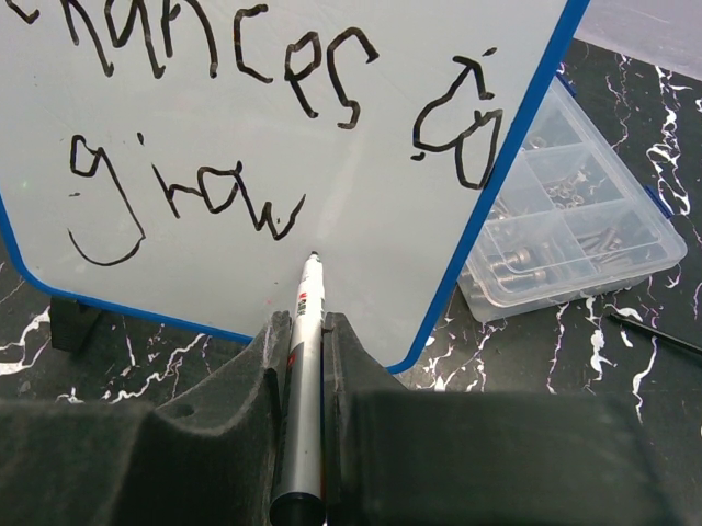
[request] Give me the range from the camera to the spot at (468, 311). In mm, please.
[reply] Its depth is about 302 mm.
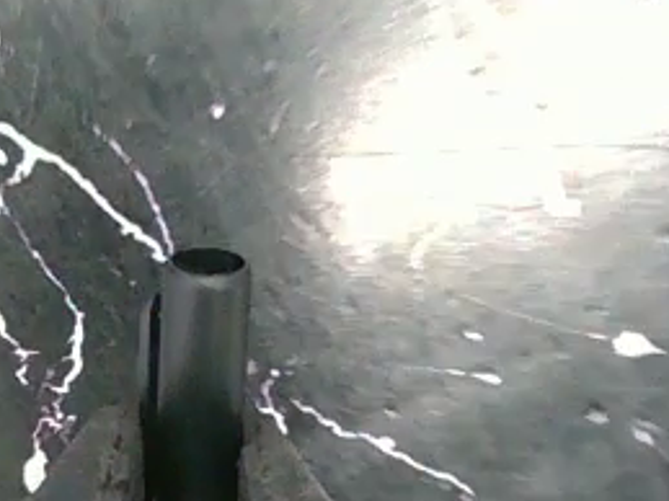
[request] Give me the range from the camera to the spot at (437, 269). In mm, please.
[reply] Its depth is about 191 mm.
